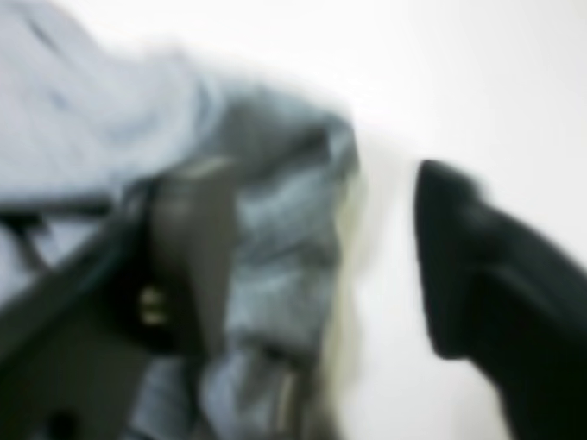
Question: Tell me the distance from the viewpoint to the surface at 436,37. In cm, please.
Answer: 25.2 cm

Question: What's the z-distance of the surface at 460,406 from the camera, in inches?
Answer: 7.3 in

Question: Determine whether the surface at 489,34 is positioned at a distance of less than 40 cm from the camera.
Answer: yes

